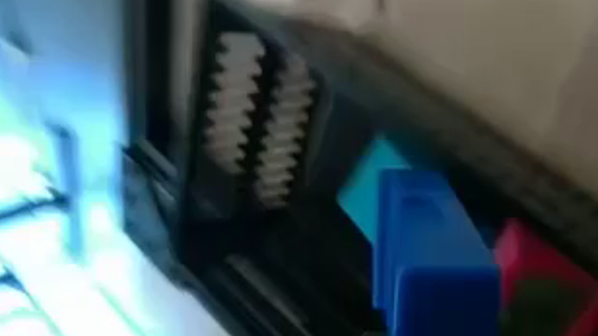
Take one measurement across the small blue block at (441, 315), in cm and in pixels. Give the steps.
Real size ≈ 1.7 cm
Opposite edges: (385, 315), (498, 315)
Apparent size = 498 − 385 = 113 px
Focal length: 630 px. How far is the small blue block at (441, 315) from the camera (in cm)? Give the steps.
Depth = focal length × real size / apparent size = 630 × 1.7 / 113 = 9.5 cm
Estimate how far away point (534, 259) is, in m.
0.177
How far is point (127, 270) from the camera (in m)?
0.432
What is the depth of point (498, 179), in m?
0.181
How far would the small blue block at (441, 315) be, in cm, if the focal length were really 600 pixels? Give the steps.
Depth = focal length × real size / apparent size = 600 × 1.7 / 113 = 9.0 cm
